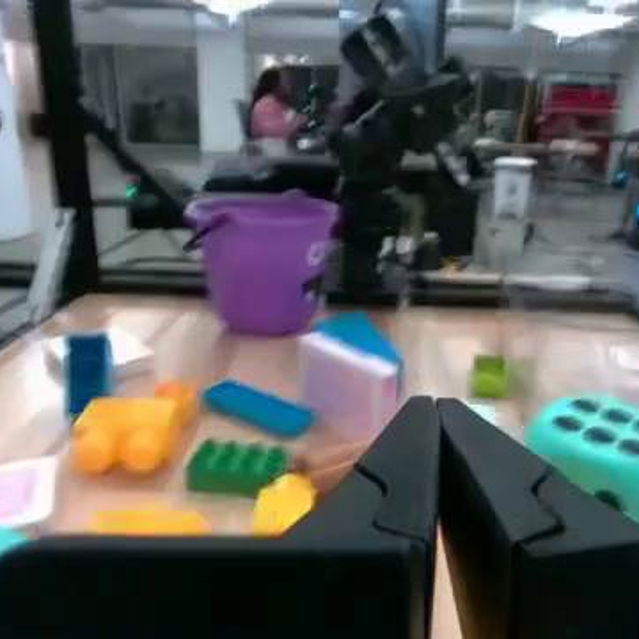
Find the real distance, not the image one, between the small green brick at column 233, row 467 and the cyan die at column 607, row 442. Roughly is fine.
23 centimetres
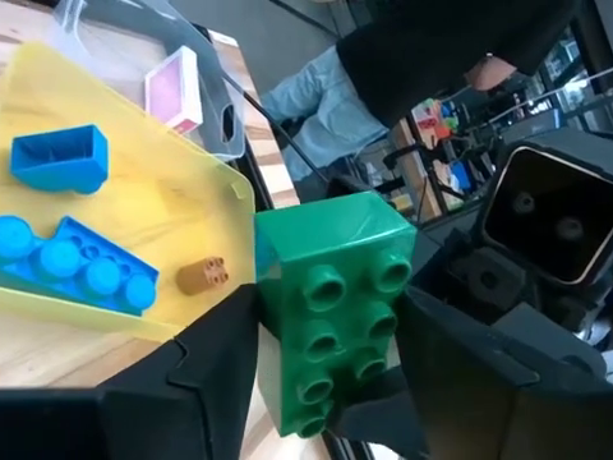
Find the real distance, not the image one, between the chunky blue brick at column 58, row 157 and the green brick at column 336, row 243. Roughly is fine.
31 centimetres
